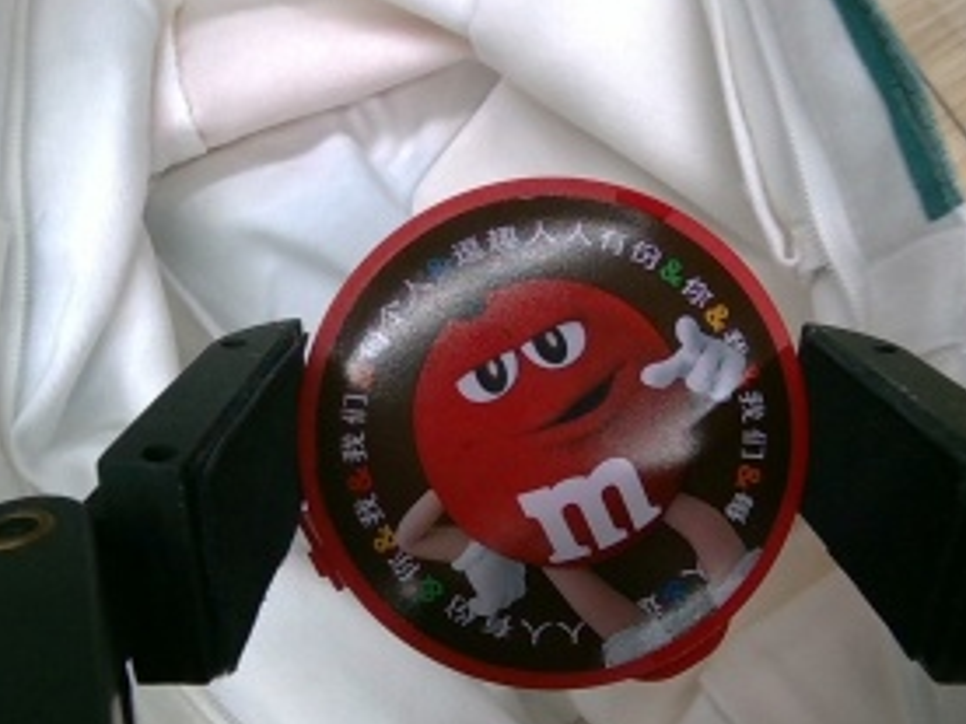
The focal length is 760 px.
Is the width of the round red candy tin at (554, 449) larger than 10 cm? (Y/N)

N

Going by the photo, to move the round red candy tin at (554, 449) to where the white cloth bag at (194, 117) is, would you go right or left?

Left

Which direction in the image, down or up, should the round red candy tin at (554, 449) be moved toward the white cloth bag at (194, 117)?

Up

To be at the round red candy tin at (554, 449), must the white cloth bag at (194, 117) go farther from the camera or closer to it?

Closer

